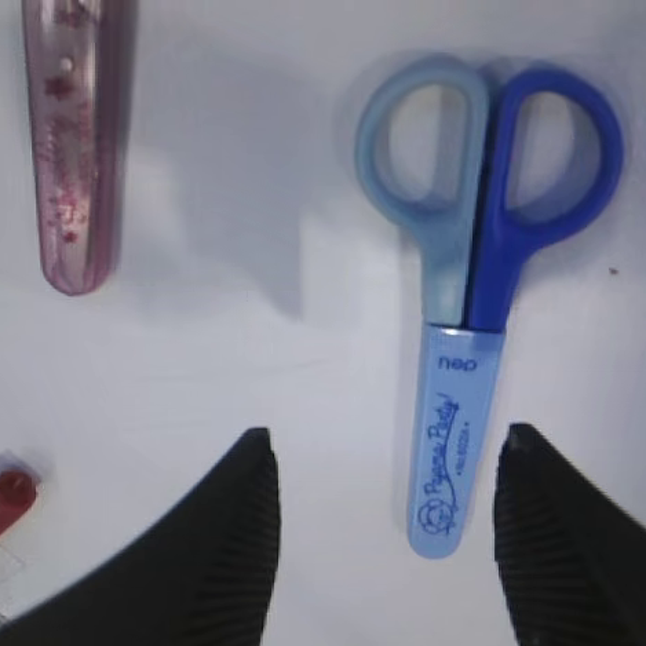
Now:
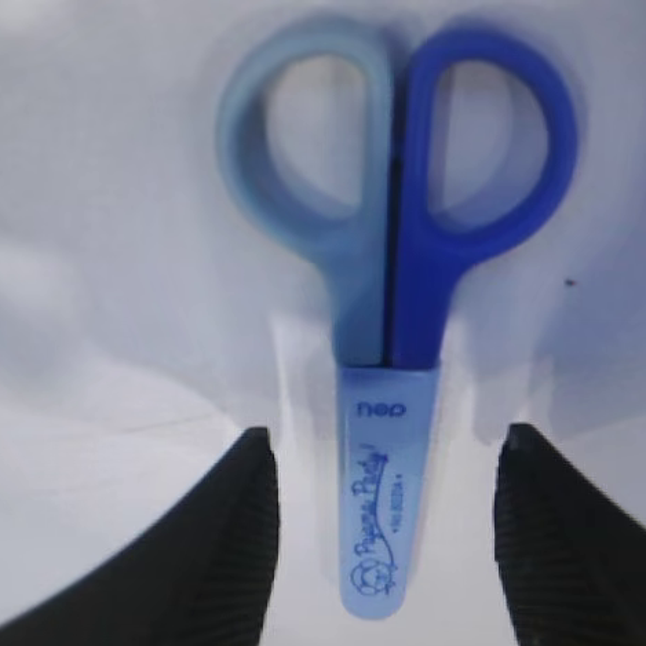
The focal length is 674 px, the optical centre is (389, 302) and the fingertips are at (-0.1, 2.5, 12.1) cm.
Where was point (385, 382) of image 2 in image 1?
[462, 340]
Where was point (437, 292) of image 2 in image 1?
[507, 271]
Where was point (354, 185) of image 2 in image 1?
[453, 184]
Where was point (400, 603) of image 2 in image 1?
[456, 546]
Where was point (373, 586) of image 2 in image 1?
[436, 525]
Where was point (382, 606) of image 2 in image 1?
[440, 546]
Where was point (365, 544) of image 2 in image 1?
[433, 484]
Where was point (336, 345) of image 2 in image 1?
[426, 307]
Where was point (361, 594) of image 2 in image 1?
[425, 531]
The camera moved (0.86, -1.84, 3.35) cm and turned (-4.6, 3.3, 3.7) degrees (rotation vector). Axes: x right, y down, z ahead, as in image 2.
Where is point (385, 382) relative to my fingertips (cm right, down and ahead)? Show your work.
In image 1: (462, 340)
Lens distortion: small
Corrected for the turn = (462, 340) rotated by (4.6, -3.3, -3.7) degrees = (423, 282)
Parallax in y = 282 - 382 = -100 px
Pixels from centre = 282 - 302 = -20 px
Depth = (focal length · move down - pixels from centre · move ahead) / parallax = (674 · (-1.84) - (-20) · 3.35) / (-100) = (-1240.16 - (-67)) / (-100) = -1173.16 / (-100) = 11.7 cm
Right of the camera = (x - centre x) · depth / focal length = (385 - 389) · 11.7 / 674 = -0.1 cm
Down from the camera = (y - centre y) · depth / focal length = (382 - 302) · 11.7 / 674 = 1.4 cm
From the fingertips = (right, down, depth) - fingertips = (-0.1, 1.4, 11.7) - (-0.1, 2.5, 12.1) = (0.0, -1.1, -0.4) cm
Between the fingers? maybe
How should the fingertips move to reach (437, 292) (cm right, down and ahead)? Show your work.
In image 1: (507, 271)
Lens distortion: small
Corrected for the turn = (507, 271) rotated by (4.6, -3.3, -3.7) degrees = (464, 211)
Parallax in y = 211 - 292 = -81 px
Pixels from centre = 211 - 302 = -91 px
Depth = (focal length · move down - pixels from centre · move ahead) / parallax = (674 · (-1.84) - (-91) · 3.35) / (-81) = (-1240.16 - (-304.85)) / (-81) = -935.31 / (-81) = 11.5 cm
Right of the camera = (x - centre x) · depth / focal length = (437 - 389) · 11.5 / 674 = 0.8 cm
Down from the camera = (y - centre y) · depth / focal length = (292 - 302) · 11.5 / 674 = -0.2 cm
From the fingertips = (right, down, depth) - fingertips = (0.8, -0.2, 11.5) - (-0.1, 2.5, 12.1) = (0.9, -2.7, -0.6) cm
Between the fingers? no
